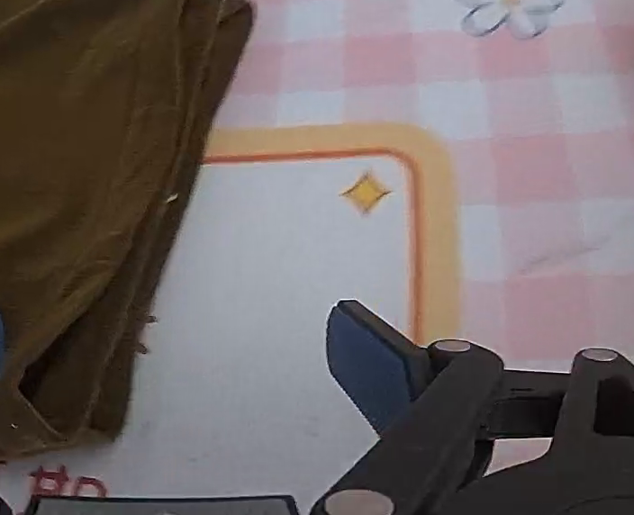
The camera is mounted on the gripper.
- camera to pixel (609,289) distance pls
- I'd say 190 mm.
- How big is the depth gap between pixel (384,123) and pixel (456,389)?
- Around 145 mm deeper.
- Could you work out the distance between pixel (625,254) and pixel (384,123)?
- Estimated: 95 mm.
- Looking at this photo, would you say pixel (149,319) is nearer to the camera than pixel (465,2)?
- yes
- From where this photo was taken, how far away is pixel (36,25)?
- Maybe 243 mm.
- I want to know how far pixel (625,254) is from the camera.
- Roughly 195 mm.
